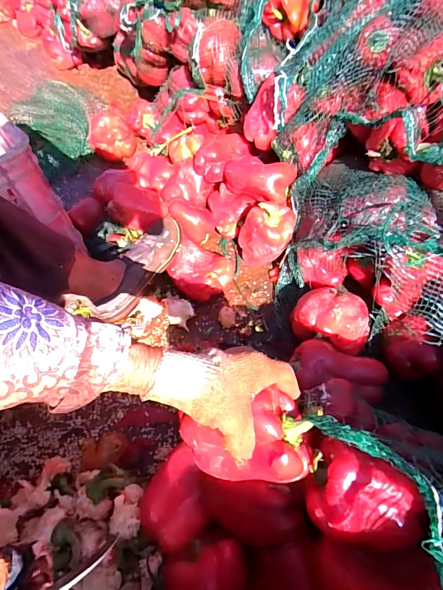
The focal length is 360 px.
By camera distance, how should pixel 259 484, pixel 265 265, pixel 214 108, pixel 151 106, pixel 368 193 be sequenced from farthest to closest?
pixel 151 106
pixel 214 108
pixel 265 265
pixel 368 193
pixel 259 484

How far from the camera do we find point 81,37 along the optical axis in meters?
1.07

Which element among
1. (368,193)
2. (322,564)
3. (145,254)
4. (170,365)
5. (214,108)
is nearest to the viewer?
(170,365)

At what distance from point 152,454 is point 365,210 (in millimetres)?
470

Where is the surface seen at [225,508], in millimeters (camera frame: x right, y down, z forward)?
(4, 236, 393)

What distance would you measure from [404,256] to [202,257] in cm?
34.9

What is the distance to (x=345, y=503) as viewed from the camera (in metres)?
0.30

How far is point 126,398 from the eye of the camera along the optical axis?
0.58 meters

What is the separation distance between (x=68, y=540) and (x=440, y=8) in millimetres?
830

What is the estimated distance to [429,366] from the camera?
510 mm

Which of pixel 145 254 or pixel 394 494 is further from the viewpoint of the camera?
pixel 145 254

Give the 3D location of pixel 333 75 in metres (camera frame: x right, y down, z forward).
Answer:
(0.176, -0.345, 0.561)

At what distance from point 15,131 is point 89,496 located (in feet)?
1.61

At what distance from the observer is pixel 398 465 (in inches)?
10.58

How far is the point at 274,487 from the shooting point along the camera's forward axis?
1.250ft

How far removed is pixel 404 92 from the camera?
1.578ft

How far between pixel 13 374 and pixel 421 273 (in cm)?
49.6

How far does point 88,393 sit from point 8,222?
26.4 centimetres

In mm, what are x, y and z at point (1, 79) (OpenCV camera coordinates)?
(-762, -746, 1234)

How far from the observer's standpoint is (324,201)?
1.894ft

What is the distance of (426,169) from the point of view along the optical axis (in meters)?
0.49

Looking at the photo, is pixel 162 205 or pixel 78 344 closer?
pixel 78 344

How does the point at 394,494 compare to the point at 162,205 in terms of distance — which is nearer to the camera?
the point at 394,494
